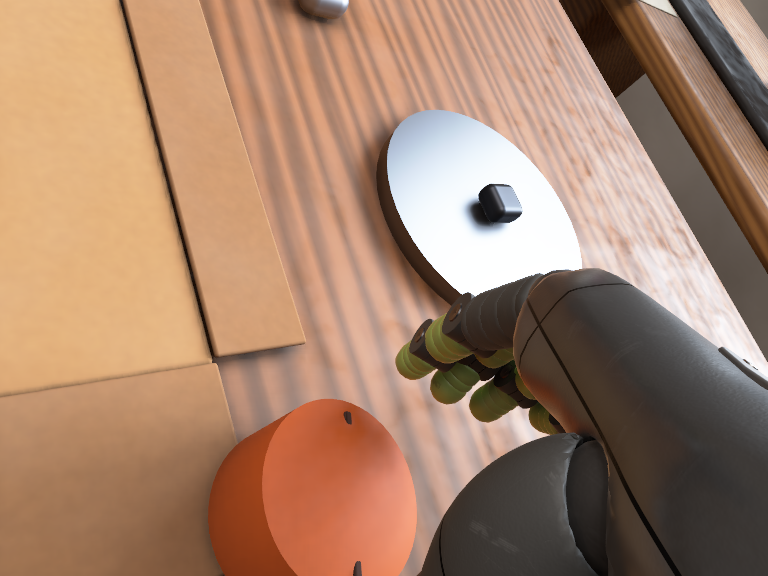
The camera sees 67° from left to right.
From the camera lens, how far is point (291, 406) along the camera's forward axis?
0.246m

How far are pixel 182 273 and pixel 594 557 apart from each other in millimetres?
198

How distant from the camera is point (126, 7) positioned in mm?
288

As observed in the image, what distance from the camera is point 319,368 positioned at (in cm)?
26.2

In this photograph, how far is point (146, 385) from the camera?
21.0cm

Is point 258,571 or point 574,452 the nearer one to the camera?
point 574,452

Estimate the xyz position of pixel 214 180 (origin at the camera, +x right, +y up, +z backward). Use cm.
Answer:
(-7.9, 5.0, -26.8)

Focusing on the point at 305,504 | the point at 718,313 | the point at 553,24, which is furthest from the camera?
the point at 553,24

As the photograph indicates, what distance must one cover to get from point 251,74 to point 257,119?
3.3 cm

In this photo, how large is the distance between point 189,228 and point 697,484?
0.725ft

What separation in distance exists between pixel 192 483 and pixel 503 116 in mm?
367

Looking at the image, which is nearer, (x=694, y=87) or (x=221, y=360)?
(x=221, y=360)

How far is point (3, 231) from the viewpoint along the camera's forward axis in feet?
0.691

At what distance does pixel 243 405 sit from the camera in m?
0.235

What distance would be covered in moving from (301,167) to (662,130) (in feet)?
8.500

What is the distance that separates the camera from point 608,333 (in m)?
0.107

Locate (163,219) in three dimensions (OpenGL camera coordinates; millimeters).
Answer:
(-94, 29, -248)

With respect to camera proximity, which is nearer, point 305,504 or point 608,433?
point 608,433

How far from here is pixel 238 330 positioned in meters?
0.240

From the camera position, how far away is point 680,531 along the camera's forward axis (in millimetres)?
72

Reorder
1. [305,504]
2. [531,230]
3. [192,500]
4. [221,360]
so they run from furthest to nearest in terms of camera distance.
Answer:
1. [531,230]
2. [221,360]
3. [192,500]
4. [305,504]

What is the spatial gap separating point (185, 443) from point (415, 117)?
25.1cm

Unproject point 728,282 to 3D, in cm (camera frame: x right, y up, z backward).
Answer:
(139.2, 2.2, -234.0)
